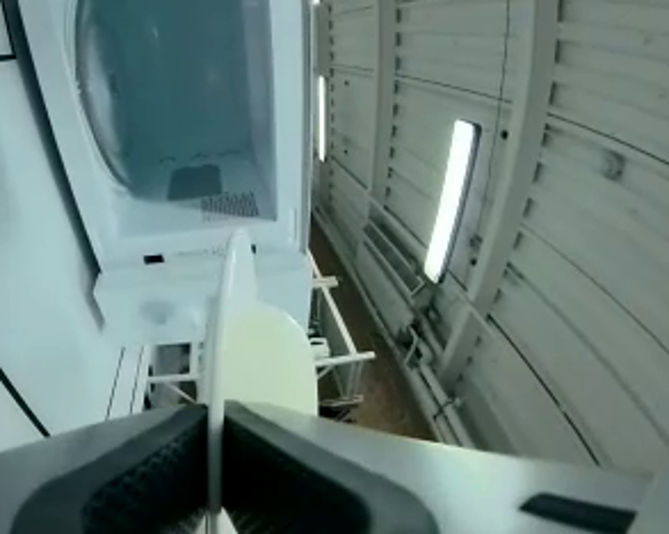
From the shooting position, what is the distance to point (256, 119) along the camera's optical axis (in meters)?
0.489

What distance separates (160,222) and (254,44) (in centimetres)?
30.0

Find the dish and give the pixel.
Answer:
[234,329]

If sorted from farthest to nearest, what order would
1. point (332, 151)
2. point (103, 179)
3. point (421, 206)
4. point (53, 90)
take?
point (332, 151), point (421, 206), point (103, 179), point (53, 90)

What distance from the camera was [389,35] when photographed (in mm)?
3281

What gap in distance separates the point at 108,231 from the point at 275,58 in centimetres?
23.7

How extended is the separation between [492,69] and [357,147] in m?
2.300

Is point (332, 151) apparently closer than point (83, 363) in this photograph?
No

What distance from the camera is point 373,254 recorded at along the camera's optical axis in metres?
4.164

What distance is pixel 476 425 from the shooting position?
10.140ft

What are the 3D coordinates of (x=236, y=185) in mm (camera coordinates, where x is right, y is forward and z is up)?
(-122, 422, 104)

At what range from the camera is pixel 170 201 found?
37.8 cm

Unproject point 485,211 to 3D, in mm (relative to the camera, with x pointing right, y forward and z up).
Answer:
(1186, 2774, 413)

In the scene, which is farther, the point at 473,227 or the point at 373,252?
the point at 373,252

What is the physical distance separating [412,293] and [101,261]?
3.328m

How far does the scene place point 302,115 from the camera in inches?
11.58

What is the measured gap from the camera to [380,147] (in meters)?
3.955

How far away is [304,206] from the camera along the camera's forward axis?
354 millimetres
